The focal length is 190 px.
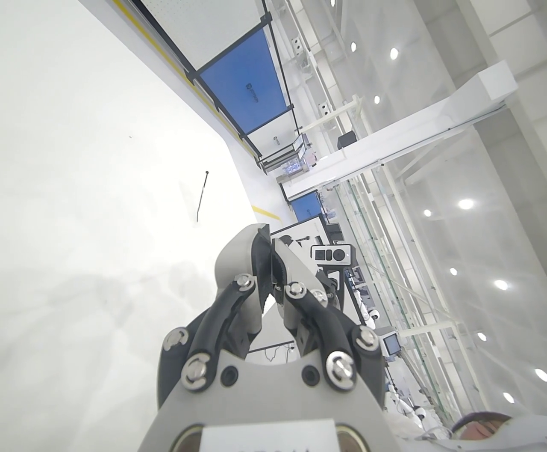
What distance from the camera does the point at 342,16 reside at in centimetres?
360.0

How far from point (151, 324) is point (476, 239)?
163.37 inches

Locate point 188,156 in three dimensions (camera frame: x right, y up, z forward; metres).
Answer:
(-0.166, 0.152, 0.402)

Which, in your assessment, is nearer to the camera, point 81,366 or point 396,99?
point 81,366

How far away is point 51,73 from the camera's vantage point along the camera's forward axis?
0.198 metres

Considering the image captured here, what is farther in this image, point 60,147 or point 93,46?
point 93,46

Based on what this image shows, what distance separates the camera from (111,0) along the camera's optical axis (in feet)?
3.600

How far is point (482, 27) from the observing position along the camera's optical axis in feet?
6.651

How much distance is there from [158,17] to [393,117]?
3.602 m

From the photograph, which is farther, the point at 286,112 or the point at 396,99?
the point at 396,99

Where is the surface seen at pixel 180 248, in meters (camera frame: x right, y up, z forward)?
(-0.132, -0.032, 0.291)

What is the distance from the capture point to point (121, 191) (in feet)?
0.752

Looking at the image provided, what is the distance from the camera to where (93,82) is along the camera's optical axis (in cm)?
24.3

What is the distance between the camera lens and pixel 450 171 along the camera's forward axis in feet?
9.302

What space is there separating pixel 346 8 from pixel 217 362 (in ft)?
17.956

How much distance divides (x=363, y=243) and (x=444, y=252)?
1.314 metres

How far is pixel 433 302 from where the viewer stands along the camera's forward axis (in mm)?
3810

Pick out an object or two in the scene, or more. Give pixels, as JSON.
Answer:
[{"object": "thin black plastic zip tie", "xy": [200, 201]}]
